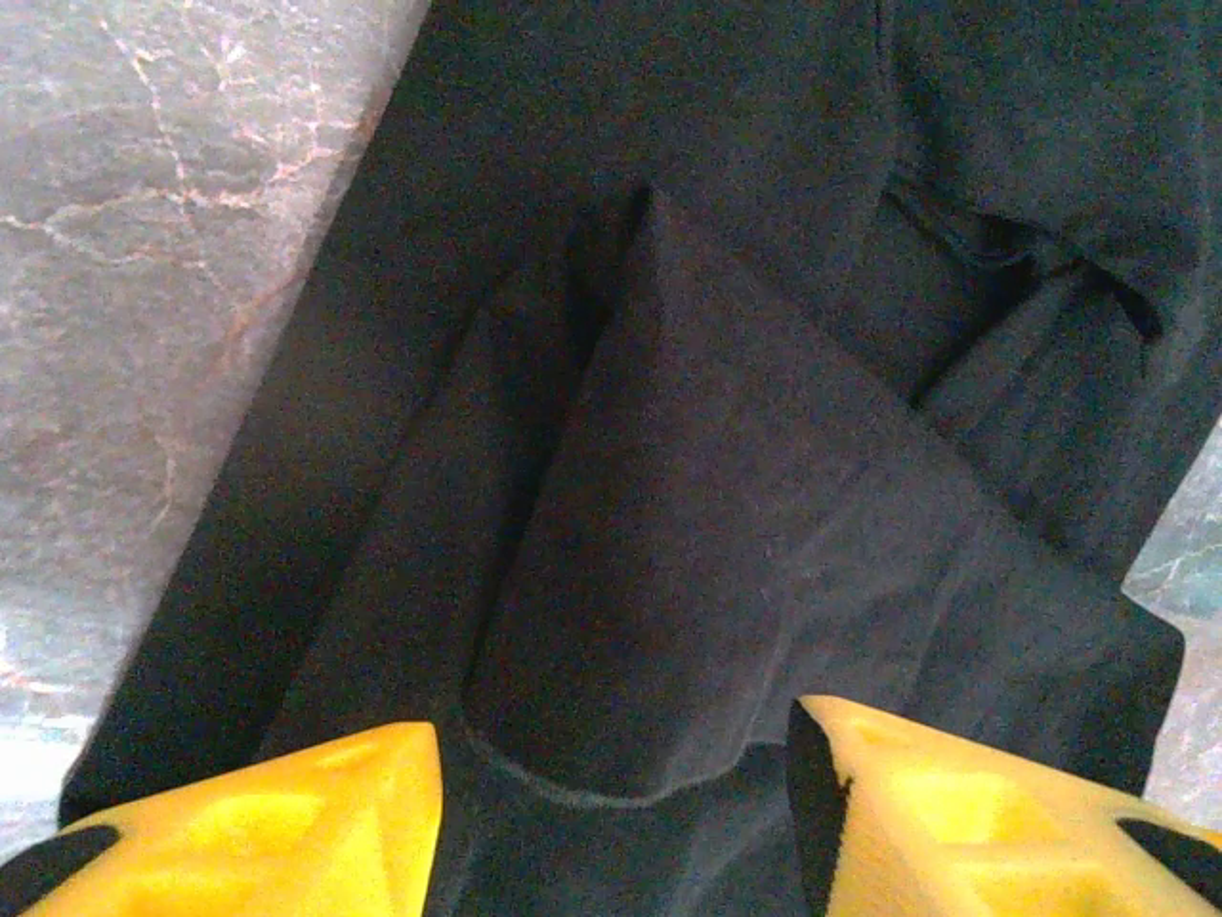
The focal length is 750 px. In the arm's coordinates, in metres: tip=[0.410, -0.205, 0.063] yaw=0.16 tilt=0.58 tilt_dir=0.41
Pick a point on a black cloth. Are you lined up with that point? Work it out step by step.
Black cloth: pixel (592, 478)
Where the gripper would land: (528, 652)
Offset right in the picture ≈ 0.012 m
Offset up in the picture ≈ 0.025 m
Picture right, in the arm's axes = (cos(yaw), sin(yaw)) = (cos(0.16), sin(0.16)) = (0.987, 0.159)
Picture up, in the arm's axes = (-sin(yaw), cos(yaw)) = (-0.159, 0.987)
Move = offset right * picture right + offset up * picture up = 0.012 * (0.987, 0.159) + 0.025 * (-0.159, 0.987) = (0.008, 0.027) m
New position = tip + move = (0.410, -0.205) + (0.008, 0.027) = (0.418, -0.178) m
Distance to move = sqrt(0.008^2 + 0.027^2) = 0.028 m
Lined up (within 0.02 m)? 0.028 >= 0.02, so no
